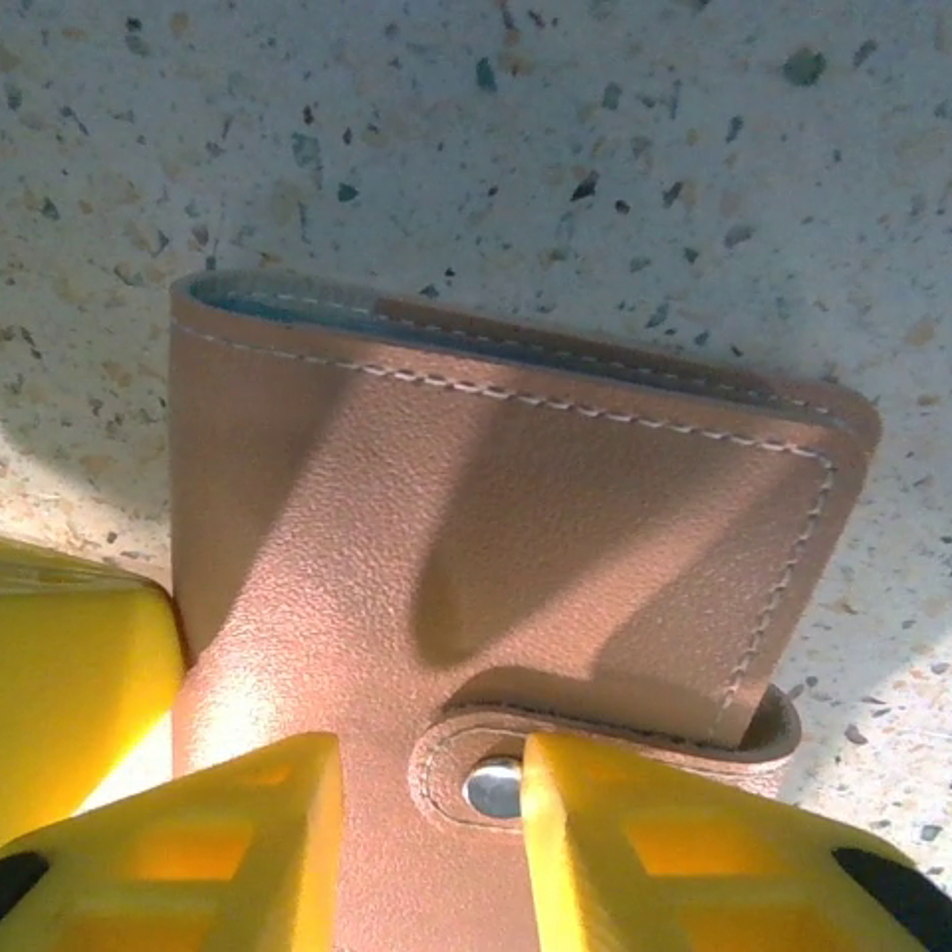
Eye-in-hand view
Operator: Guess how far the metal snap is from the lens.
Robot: Roughly 4 inches.
